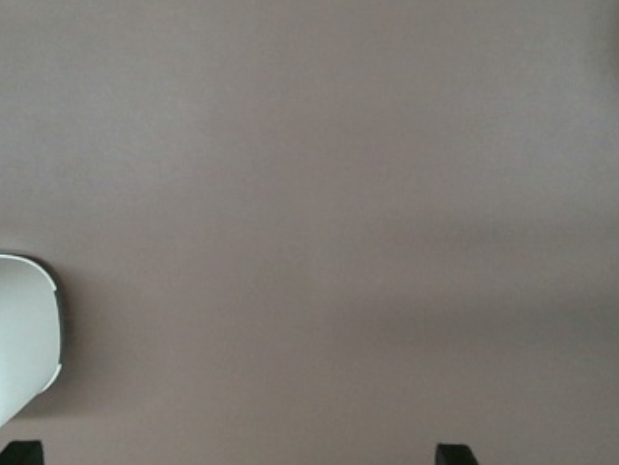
Given 1.3 m, is the spot at pixel column 337, row 50 nearer the camera than that?
Answer: Yes
Does the spot at pixel column 573, row 147 sit beyond the 0.9 m mark from the camera?
Answer: No
Length of the straight line joining the spot at pixel column 418, row 17 and the spot at pixel column 573, row 147 (m)? Number only.
Answer: 0.188
